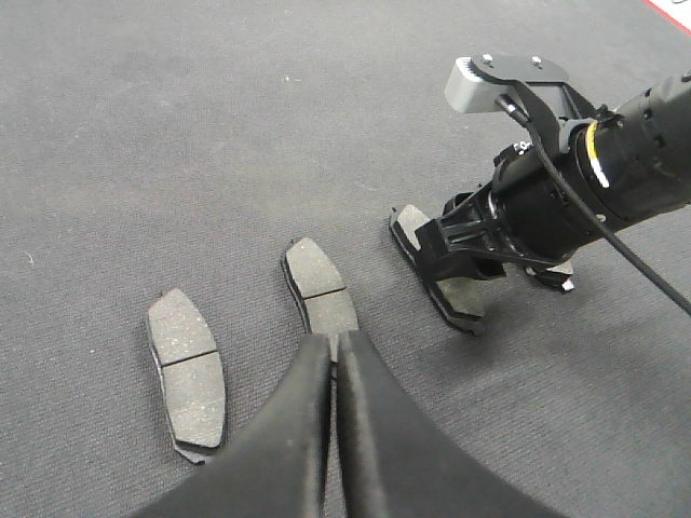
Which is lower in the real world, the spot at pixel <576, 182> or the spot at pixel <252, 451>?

spot at pixel <576, 182>

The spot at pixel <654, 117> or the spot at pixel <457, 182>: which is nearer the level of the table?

spot at pixel <457, 182>

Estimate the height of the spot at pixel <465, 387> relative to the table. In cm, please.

0.0

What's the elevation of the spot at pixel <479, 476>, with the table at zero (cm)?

24.7

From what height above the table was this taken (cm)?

31.0

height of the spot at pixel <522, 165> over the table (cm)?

12.4

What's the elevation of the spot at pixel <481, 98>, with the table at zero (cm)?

14.8

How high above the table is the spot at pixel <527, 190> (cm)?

11.6

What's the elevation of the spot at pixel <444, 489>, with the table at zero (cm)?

24.8

